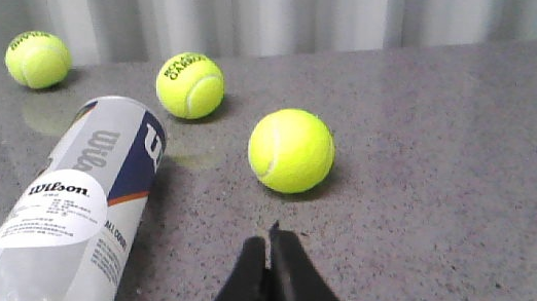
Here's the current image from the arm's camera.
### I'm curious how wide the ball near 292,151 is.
6.5cm.

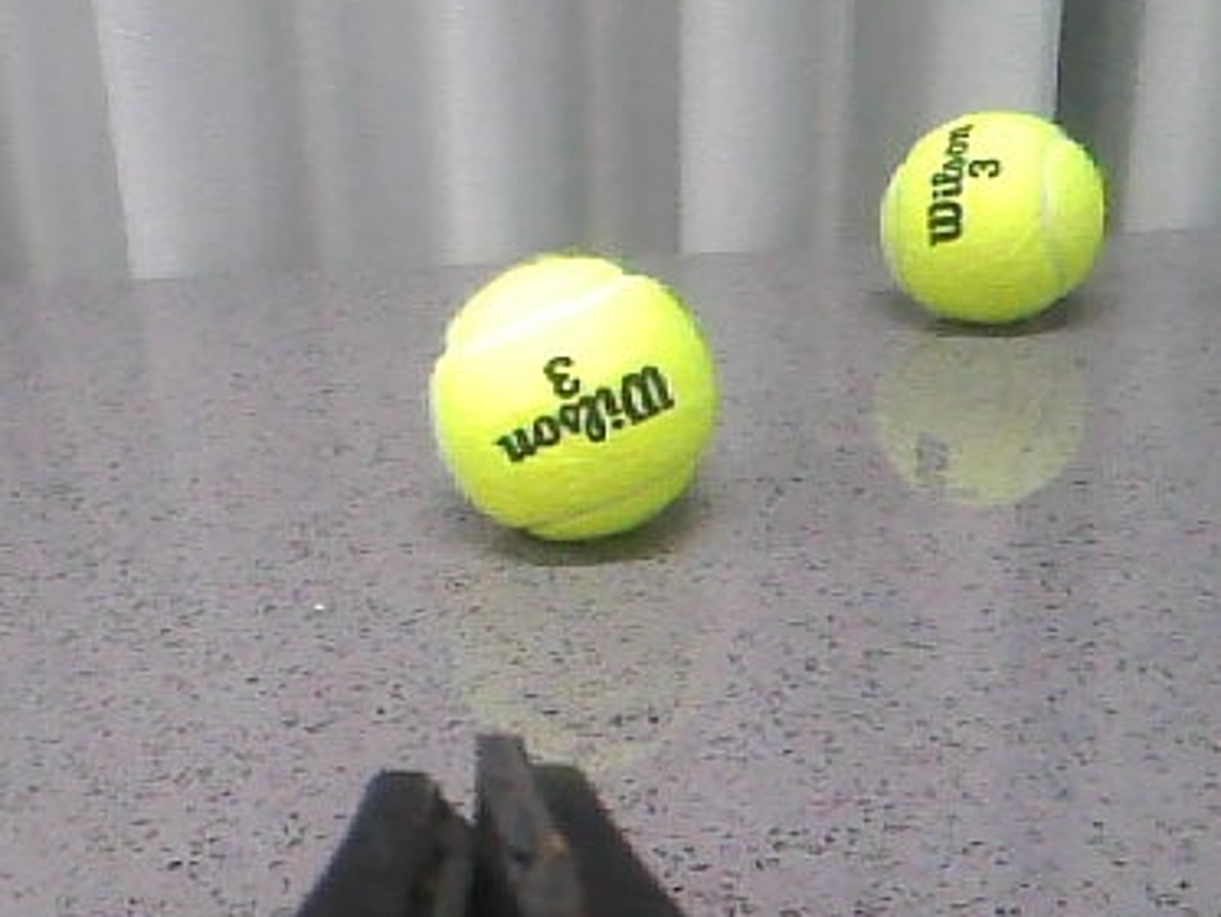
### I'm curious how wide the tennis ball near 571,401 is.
6.7cm.

